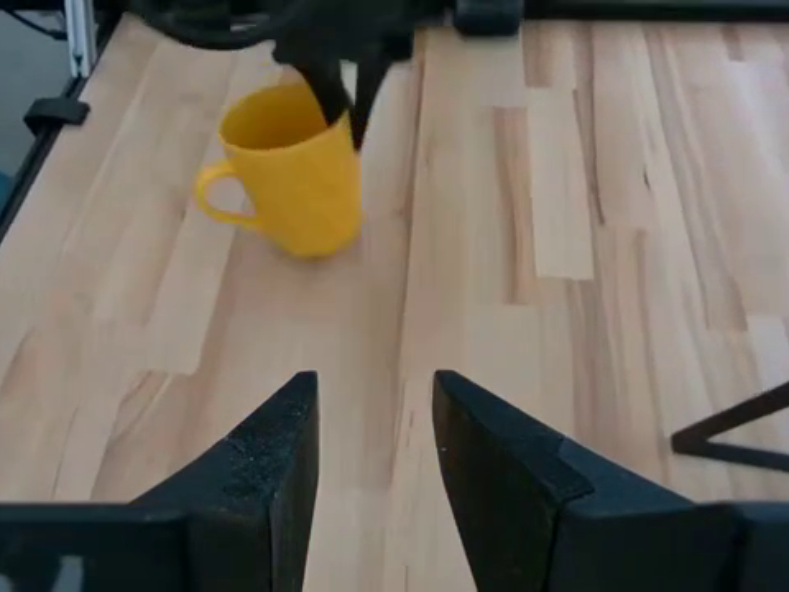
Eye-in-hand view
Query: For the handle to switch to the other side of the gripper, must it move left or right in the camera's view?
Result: right
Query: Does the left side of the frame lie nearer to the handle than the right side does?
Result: yes
